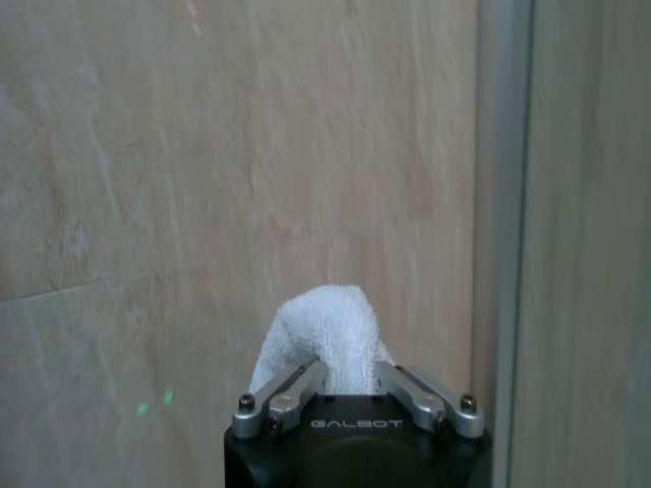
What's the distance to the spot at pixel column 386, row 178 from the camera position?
~333 millimeters
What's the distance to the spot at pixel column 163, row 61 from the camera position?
~265 millimeters
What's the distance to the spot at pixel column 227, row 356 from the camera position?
~316 millimeters
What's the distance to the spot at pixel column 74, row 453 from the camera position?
~292 millimeters
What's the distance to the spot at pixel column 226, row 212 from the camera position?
~296 millimeters
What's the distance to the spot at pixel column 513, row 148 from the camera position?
~335 millimeters
